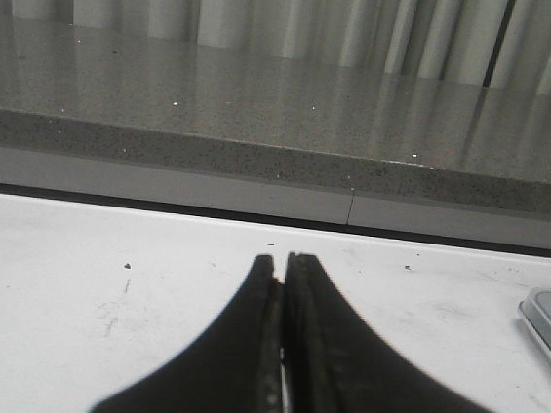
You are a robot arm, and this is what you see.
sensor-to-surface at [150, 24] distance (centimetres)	107.0
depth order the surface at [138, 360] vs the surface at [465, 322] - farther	surface at [465, 322]
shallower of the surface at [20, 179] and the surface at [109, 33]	surface at [20, 179]
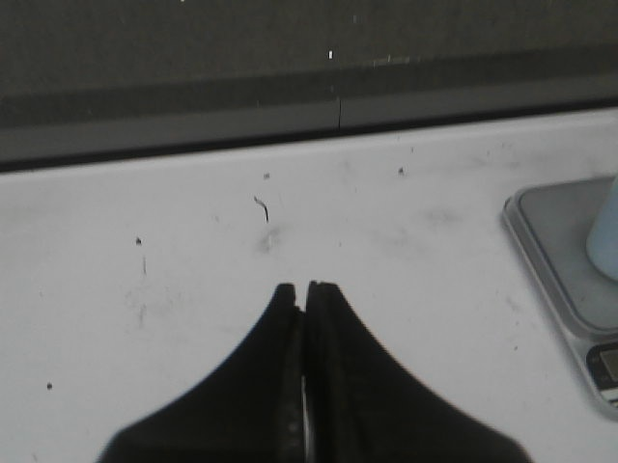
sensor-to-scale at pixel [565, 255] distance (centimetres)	39.7
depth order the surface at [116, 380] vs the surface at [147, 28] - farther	surface at [147, 28]
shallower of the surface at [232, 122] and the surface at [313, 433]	surface at [313, 433]
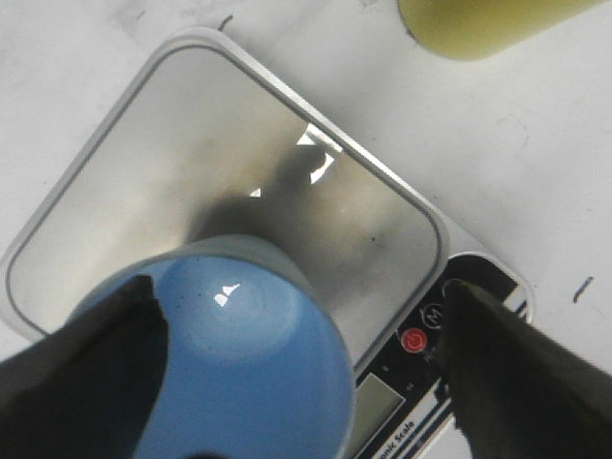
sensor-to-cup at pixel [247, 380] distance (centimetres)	19.2
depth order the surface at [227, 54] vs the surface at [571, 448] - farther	surface at [227, 54]
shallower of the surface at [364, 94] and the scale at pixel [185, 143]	scale at pixel [185, 143]
